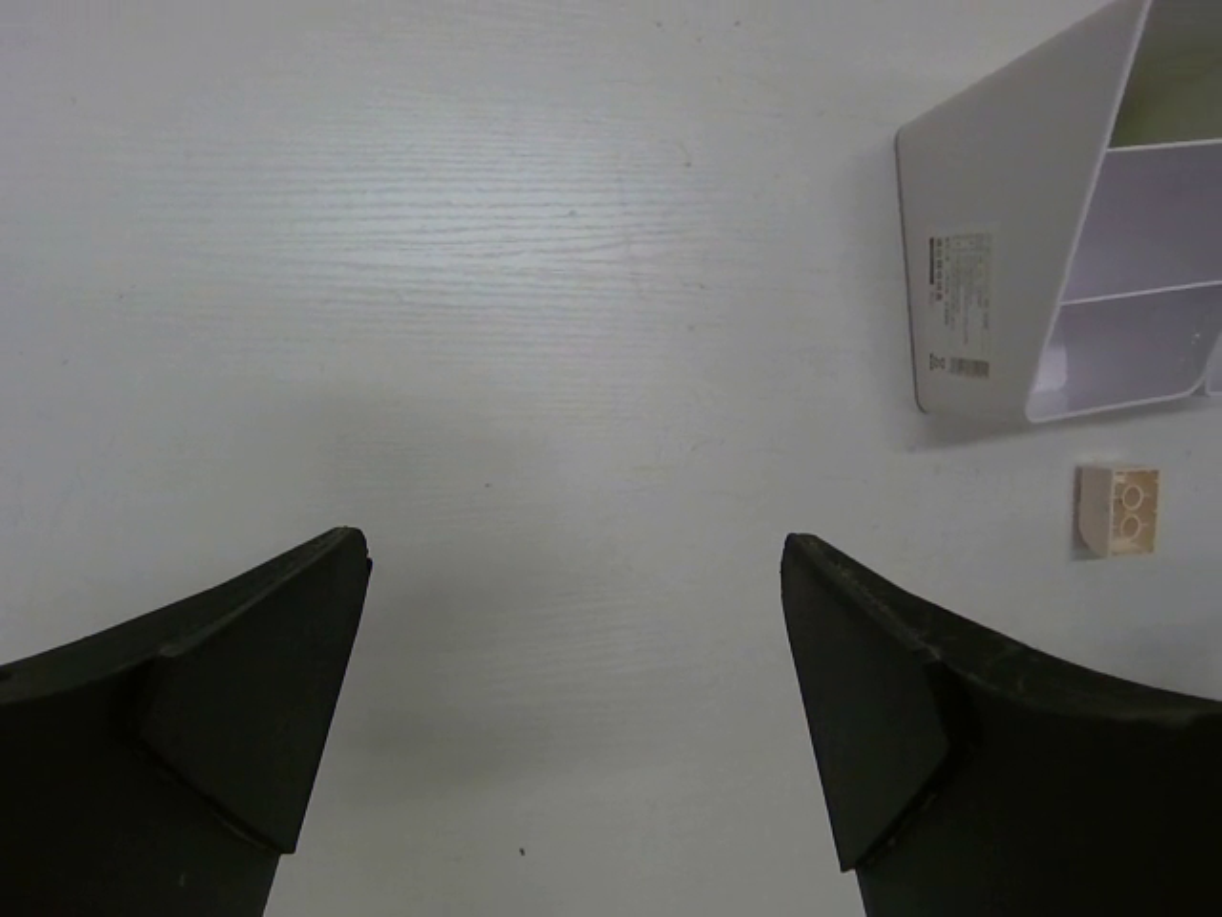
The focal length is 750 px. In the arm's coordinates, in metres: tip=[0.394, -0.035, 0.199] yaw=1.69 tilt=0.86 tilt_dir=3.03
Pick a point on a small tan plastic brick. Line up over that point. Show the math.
Small tan plastic brick: pixel (1117, 495)
Going straight down, the gripper lands at: (476, 479)
Gap right in the picture ≈ 0.329 m
Gap up in the picture ≈ -0.011 m
Picture right, in the arm's axes = (cos(yaw), sin(yaw)) = (cos(1.69), sin(1.69)) = (-0.119, 0.993)
Picture up, in the arm's axes = (-sin(yaw), cos(yaw)) = (-0.993, -0.119)
Move = gap right × picture right + gap up × picture up = 0.329 × (-0.119, 0.993) + (-0.011) × (-0.993, -0.119) = (-0.028, 0.328) m
New position = tip + move = (0.394, -0.035) + (-0.028, 0.328) = (0.366, 0.293) m
Distance to move = √((-0.028)² + 0.328²) = 0.329 m
Lined up before the move (within 0.02 m)? 0.329 ≥ 0.02, so no
